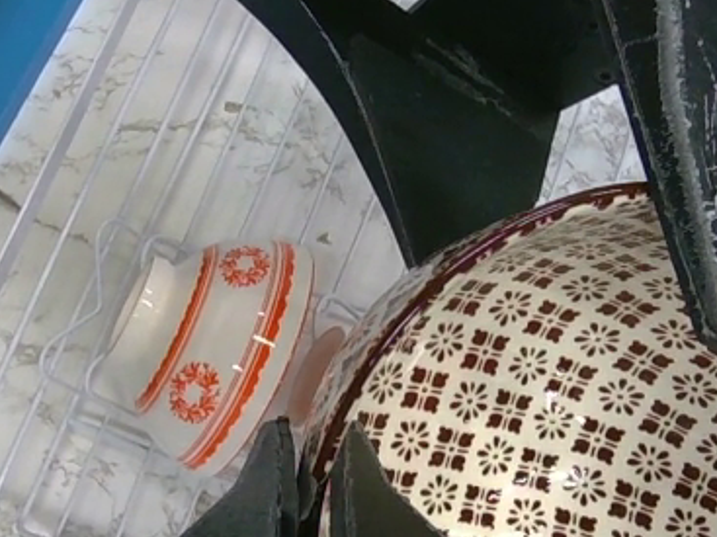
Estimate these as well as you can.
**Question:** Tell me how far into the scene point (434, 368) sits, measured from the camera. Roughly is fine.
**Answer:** 17 centimetres.

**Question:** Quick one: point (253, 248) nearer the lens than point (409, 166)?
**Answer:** No.

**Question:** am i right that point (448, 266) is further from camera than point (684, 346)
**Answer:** No.

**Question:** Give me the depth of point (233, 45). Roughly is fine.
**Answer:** 47 centimetres.

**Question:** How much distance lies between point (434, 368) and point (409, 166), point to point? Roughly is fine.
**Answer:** 5 centimetres.

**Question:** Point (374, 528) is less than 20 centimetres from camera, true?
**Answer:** Yes.

